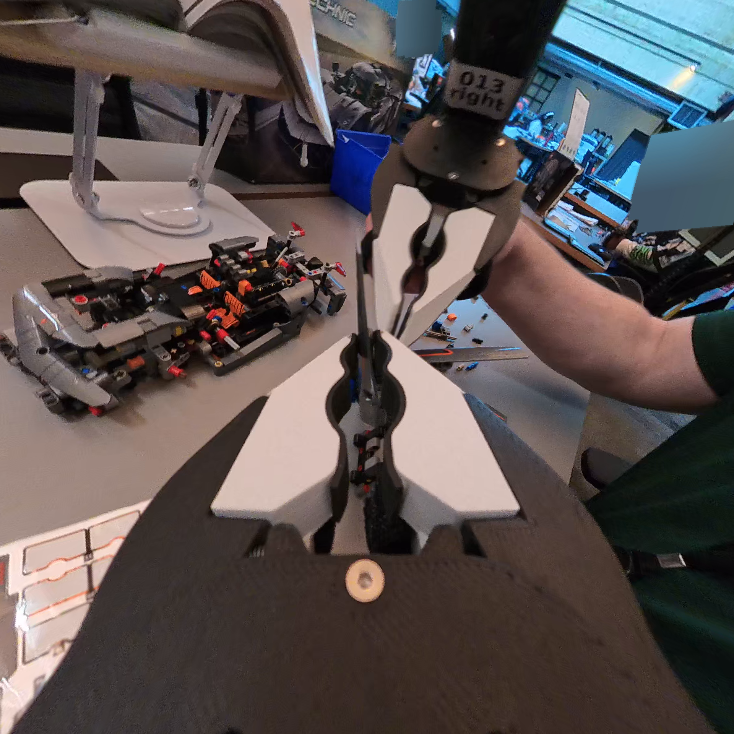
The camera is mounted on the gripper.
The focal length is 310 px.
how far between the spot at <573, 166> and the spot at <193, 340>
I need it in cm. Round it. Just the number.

206

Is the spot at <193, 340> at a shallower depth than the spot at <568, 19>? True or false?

True.

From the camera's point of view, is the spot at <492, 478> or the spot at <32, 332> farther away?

spot at <32, 332>

